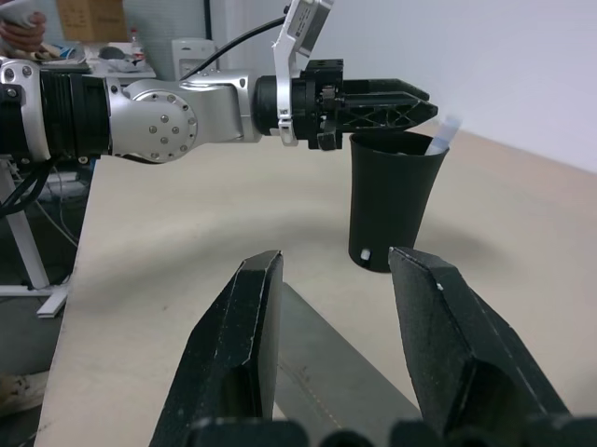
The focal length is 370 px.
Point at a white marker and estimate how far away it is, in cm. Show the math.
Pixel: (449, 129)
Endpoints: (435, 153), (454, 117)
Apparent span = √((454 - 435)² + (153 - 117)²) = 41 px
Physical span ≈ 2.9 cm
Depth = focal length · physical span / apparent span = 370 · 2.9 / 41 = 26.2 cm
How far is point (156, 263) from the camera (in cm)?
32.1
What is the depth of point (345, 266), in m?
0.331
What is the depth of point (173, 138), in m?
0.260
